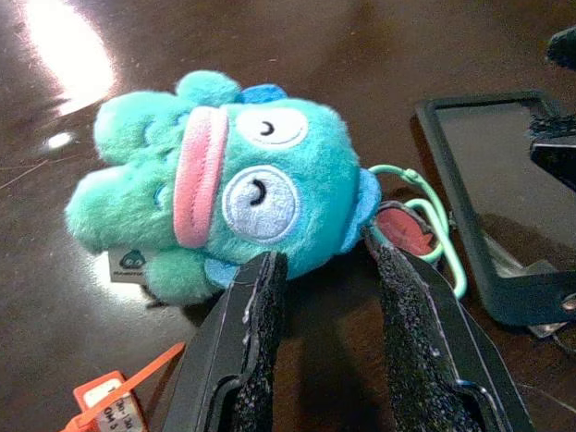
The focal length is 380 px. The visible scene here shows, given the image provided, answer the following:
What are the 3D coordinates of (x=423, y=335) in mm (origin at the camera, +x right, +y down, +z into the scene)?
(27, 24, 74)

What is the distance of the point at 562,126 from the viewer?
0.127 meters

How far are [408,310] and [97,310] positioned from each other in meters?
0.107

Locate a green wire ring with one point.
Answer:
[433, 219]

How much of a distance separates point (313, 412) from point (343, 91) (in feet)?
0.487

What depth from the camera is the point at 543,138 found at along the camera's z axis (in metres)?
0.126

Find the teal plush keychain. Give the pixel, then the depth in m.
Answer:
[226,186], 0.111 m

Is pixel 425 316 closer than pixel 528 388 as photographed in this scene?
Yes

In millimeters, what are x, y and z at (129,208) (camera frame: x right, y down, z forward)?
(-46, -2, 110)

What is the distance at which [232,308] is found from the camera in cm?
7.9

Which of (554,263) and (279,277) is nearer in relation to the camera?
(279,277)

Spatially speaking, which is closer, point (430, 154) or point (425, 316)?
point (425, 316)

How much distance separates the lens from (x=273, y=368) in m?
0.085

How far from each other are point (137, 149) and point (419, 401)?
0.103 m

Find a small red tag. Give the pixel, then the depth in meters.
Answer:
[403,230], 0.146 meters

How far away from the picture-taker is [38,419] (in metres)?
0.115

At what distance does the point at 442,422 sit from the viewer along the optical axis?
6.4cm

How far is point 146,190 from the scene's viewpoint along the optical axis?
111 mm

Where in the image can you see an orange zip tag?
(115,407)

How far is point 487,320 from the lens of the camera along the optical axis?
138mm

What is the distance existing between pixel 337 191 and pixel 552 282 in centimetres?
8.8
